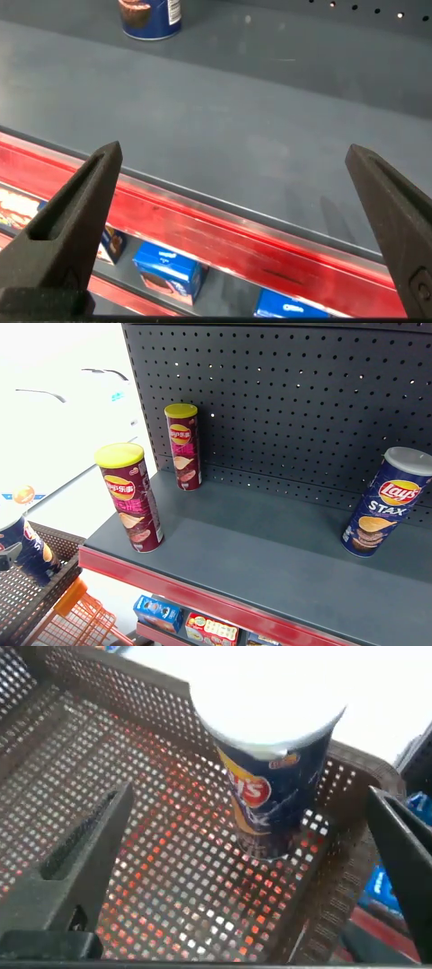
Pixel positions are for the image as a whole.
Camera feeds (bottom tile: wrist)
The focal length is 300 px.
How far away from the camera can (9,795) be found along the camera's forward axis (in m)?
0.395

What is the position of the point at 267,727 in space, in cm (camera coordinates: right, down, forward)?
(2.0, -3.0, 11.2)

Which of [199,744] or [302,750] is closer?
[302,750]

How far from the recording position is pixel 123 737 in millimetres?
399

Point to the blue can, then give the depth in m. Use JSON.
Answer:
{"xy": [272, 780], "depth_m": 0.138}

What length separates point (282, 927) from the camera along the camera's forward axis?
274 millimetres

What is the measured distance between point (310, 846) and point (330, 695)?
8.38 inches

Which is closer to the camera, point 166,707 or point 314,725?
point 314,725

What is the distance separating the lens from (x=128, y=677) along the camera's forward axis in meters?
0.344

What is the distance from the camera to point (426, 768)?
56.1 cm

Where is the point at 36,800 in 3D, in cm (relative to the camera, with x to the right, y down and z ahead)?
(-23.2, -1.0, 38.4)

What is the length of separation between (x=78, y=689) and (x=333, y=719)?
429mm

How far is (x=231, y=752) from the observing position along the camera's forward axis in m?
0.124

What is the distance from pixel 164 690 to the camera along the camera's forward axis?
0.323 meters

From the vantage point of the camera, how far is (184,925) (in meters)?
0.289

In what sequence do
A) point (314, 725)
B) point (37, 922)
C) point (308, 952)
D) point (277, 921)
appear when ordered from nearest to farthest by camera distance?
1. point (37, 922)
2. point (314, 725)
3. point (308, 952)
4. point (277, 921)

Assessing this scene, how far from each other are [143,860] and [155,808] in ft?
0.201

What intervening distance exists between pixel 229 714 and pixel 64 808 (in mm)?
324
